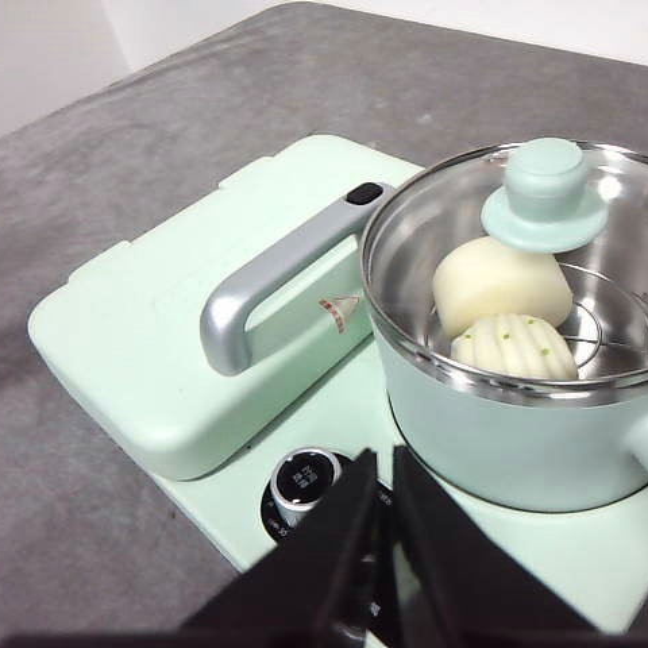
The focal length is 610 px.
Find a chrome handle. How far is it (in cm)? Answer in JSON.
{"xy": [278, 277], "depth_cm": 30.3}
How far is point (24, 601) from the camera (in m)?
0.330
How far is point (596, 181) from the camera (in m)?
0.301
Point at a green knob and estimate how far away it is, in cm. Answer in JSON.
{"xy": [546, 189], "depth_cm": 22.8}
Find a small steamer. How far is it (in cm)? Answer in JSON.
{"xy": [554, 407], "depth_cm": 21.5}
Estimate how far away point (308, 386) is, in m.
0.332
